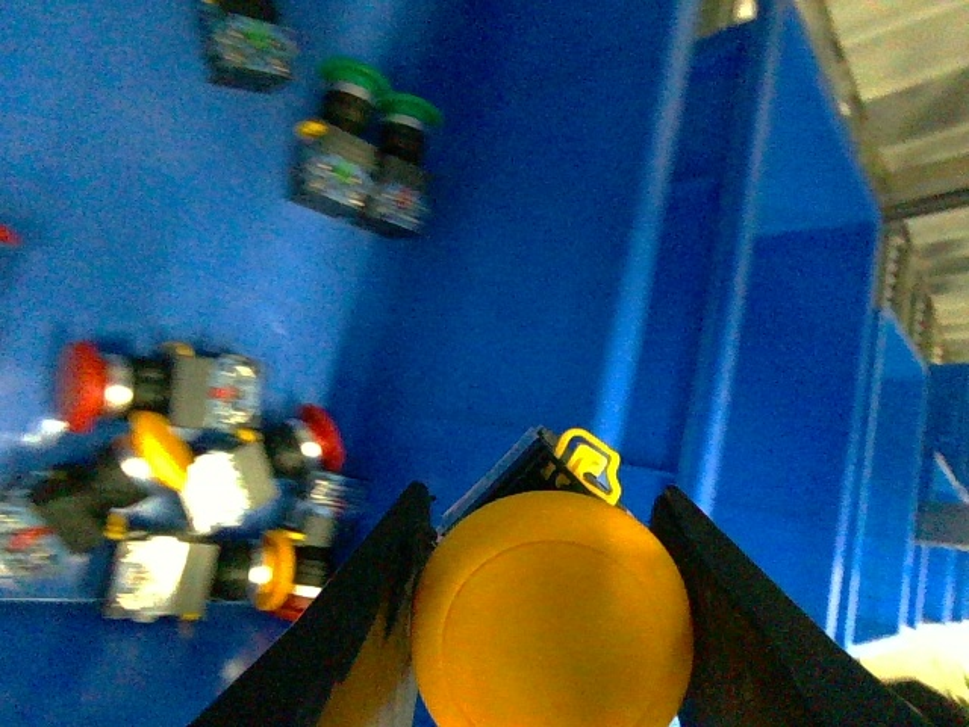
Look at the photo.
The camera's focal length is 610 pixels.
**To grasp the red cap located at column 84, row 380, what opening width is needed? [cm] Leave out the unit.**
2.1

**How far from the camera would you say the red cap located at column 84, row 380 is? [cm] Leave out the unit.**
23.7

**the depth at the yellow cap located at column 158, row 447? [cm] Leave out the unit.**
24.8

